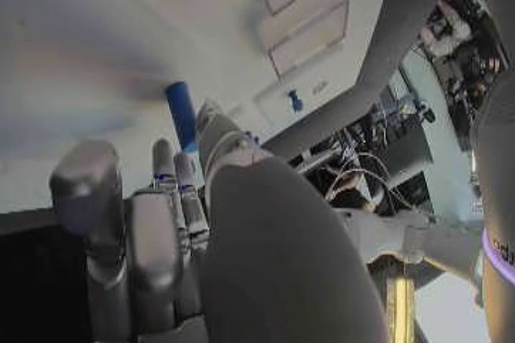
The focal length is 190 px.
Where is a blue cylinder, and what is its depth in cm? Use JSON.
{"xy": [182, 110], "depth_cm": 11.6}
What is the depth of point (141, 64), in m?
0.098
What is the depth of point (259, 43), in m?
0.131
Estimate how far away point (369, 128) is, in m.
0.719
